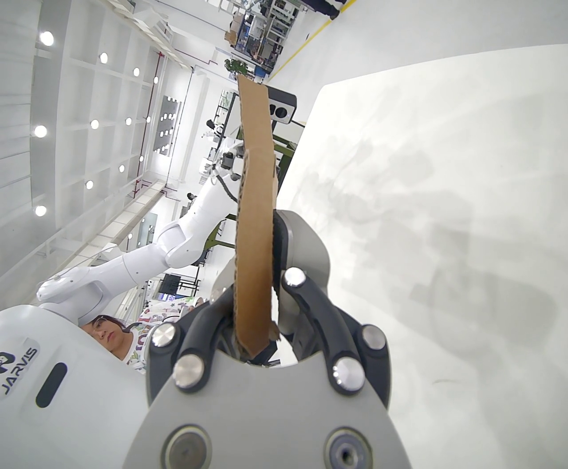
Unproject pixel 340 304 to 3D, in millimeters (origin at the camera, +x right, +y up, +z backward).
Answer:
(94, -131, -327)

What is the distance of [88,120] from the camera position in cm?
378.5

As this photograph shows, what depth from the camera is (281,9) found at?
10.571ft

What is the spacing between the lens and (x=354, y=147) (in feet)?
1.294

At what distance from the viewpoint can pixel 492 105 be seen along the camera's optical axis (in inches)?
7.31

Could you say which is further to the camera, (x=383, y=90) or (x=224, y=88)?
(x=224, y=88)

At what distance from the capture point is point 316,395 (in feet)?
0.172

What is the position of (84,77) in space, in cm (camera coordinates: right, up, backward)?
(-341.6, 247.4, -334.9)

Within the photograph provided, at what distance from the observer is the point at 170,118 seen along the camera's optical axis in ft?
17.189

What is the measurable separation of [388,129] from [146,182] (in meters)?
6.768

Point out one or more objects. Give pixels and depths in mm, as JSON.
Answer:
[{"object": "carton", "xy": [255, 178], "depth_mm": 95}, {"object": "table", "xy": [421, 178], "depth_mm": 247}]

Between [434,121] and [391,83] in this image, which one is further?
[391,83]

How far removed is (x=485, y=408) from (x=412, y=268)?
13.0 cm

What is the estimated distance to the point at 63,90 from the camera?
3.090 meters

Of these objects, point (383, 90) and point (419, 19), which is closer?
point (383, 90)

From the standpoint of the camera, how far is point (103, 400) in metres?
0.323

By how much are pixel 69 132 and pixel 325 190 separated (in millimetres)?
5178

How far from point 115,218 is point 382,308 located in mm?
6865
